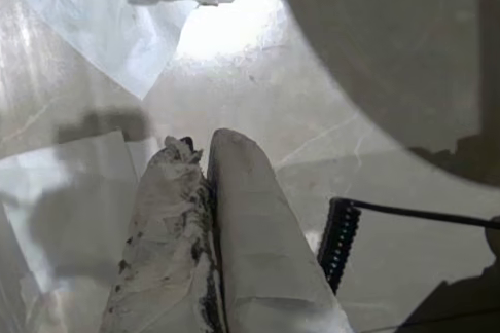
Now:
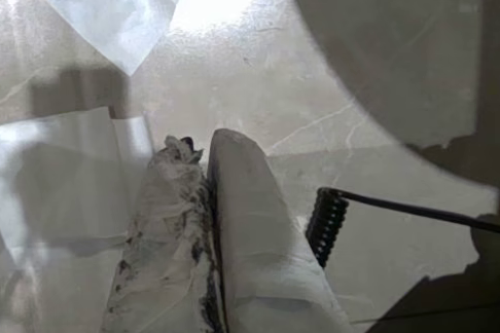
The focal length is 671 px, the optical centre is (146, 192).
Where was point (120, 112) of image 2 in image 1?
[134, 135]
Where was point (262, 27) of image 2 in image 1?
[266, 46]
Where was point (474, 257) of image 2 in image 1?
[491, 260]
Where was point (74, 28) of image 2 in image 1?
[86, 57]
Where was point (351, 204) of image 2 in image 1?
[363, 212]
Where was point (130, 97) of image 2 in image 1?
[142, 120]
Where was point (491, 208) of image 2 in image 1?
out of view
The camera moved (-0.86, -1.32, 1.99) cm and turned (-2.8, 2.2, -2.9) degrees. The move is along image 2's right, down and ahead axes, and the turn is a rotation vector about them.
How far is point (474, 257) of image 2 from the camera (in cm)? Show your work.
Match in image 1: (491, 260)
Lens distortion: small
Without the rotation = (491, 260) rotated by (2.8, -2.2, 2.9) degrees = (455, 242)
Disparity in x = 455 - 474 = -19 px
Pixels from centre = 455 - 146 = 309 px
Depth = (focal length × move right - pixels from centre × move ahead) / disparity = (671 × (-0.86) - 309 × 1.99) / (-19) = (-577.06 - 614.91) / (-19) = -1191.97 / (-19) = 62.7 cm
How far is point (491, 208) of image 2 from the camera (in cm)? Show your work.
Match in image 1: out of view, so can't triangulate
Depth by eye ≈ 60.5 cm
